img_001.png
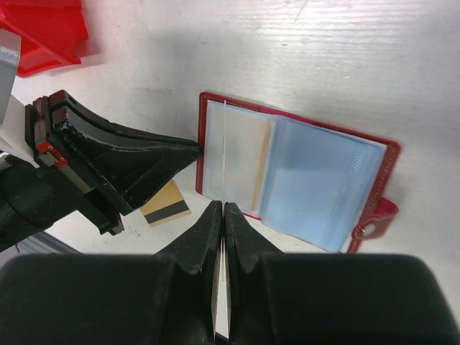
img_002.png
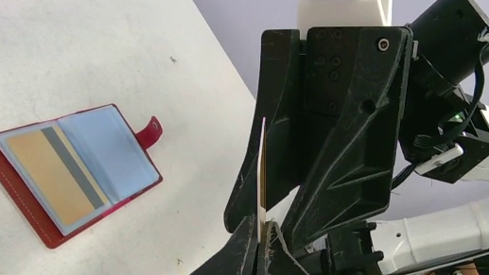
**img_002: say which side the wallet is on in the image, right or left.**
left

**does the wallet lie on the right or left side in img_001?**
right

